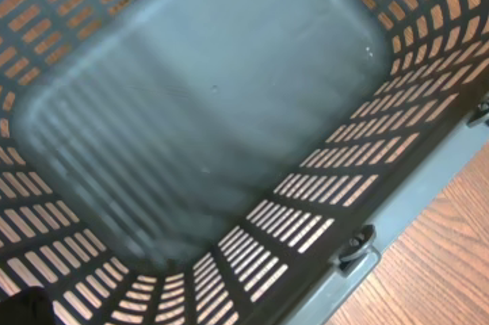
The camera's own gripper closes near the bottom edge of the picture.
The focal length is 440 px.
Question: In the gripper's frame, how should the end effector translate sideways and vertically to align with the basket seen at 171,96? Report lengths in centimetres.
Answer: 10.7 centimetres left and 7.0 centimetres down.

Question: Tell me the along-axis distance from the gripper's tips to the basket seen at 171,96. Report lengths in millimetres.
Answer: 358 millimetres.

